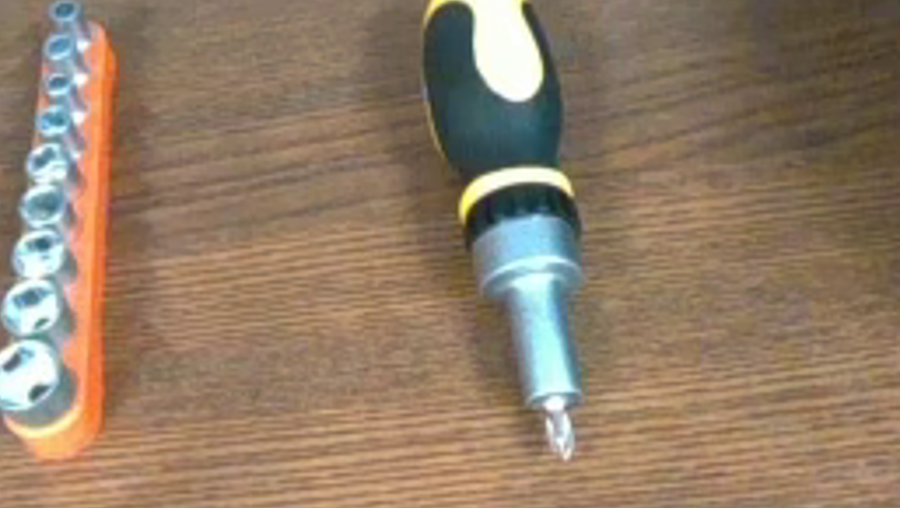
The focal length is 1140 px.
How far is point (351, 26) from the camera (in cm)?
30.2
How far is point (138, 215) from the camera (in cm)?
27.4
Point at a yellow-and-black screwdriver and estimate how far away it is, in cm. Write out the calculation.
Position in the image: (492, 82)
Opposite edges: (464, 223), (570, 202)
Size in pixels = √((570 − 464)² + (223 − 202)²) = 108 px
True size ≈ 2.2 cm
Depth = focal length × true size ÷ size in pixels = 1140 × 2.2 ÷ 108 = 23.2 cm
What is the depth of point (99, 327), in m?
0.253
